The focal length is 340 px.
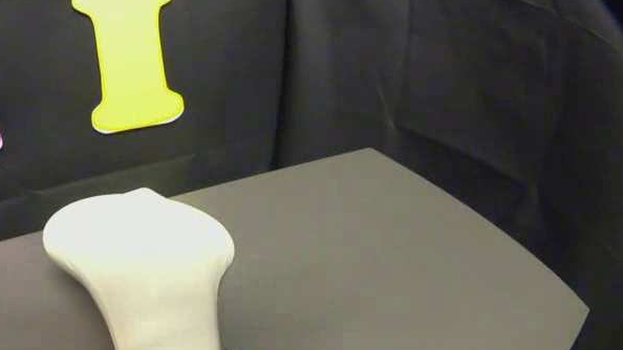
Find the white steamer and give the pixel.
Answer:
[156, 321]

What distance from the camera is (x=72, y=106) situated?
0.462m

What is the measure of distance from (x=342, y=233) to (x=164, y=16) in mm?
528

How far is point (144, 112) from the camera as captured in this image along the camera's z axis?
0.566m

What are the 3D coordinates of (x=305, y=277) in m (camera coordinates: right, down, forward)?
(-0.001, 0.073, 0.211)

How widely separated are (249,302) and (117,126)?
0.504 meters

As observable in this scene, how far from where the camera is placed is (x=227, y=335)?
0.160m

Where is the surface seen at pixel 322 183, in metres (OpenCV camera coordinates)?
(0.010, 0.009, 0.310)

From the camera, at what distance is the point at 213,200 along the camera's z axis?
26.0 cm

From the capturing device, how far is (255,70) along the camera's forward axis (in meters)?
0.707

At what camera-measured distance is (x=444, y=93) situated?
0.626 metres

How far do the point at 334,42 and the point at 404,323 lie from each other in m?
0.661

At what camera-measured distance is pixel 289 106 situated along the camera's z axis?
804 millimetres

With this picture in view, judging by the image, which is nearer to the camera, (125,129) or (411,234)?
(411,234)

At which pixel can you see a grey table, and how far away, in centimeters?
(395, 288), 21.1 centimeters

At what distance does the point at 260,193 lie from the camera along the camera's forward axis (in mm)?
281

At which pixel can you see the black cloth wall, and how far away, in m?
(426, 36), 0.602 m

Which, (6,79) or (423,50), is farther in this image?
(423,50)

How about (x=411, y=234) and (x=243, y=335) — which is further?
(x=411, y=234)

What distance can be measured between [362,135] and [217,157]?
1.075 ft
